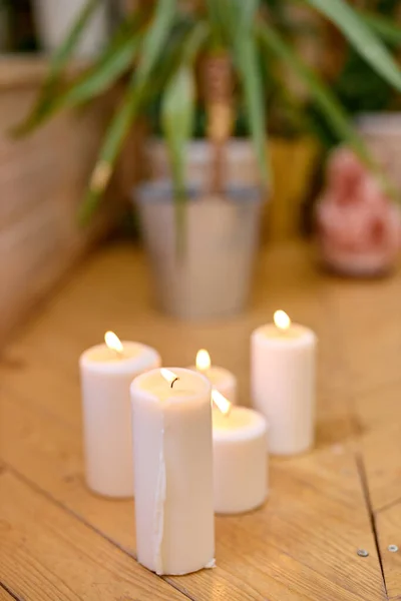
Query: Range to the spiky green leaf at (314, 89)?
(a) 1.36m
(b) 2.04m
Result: (a) 1.36m
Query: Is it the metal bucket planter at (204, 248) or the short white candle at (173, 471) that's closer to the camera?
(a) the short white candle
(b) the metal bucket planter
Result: (a) the short white candle
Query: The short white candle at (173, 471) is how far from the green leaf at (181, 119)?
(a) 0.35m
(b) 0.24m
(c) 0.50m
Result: (c) 0.50m
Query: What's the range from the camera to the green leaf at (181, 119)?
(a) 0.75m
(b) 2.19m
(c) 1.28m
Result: (c) 1.28m
